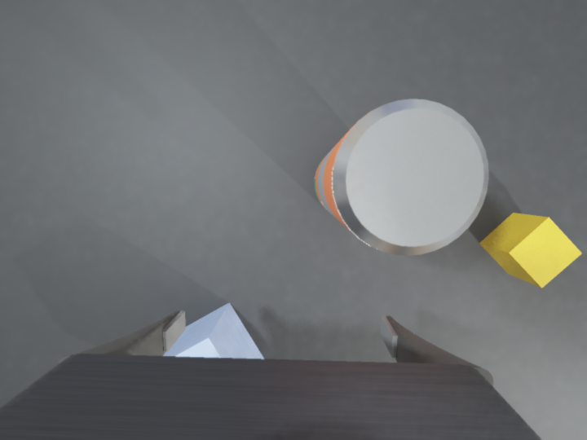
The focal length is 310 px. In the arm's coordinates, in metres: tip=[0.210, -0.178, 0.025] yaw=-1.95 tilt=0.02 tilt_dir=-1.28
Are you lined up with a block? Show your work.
Block: at (531, 248)
Spot straight below the gripper: (287, 275)
Error right in the picture ≈ 0.161 m
Error up in the picture ≈ 0.032 m
Picture right, in the arm's axes = (cos(yaw), sin(yaw)) = (cos(-1.95), sin(-1.95)) = (-0.370, -0.929)
Picture up, in the arm's axes = (-sin(yaw), cos(yaw)) = (0.929, -0.370)
Move = error right * picture right + error up * picture up = 0.161 * (-0.370, -0.929) + 0.032 * (0.929, -0.370) = (-0.030, -0.161) m
Target = tip + move = (0.210, -0.178) + (-0.030, -0.161) = (0.180, -0.339) m
Length of the move = sqrt((-0.030)^2 + (-0.161)^2) = 0.164 m
Lined up (within 0.02 m)? 0.164 >= 0.02, so no
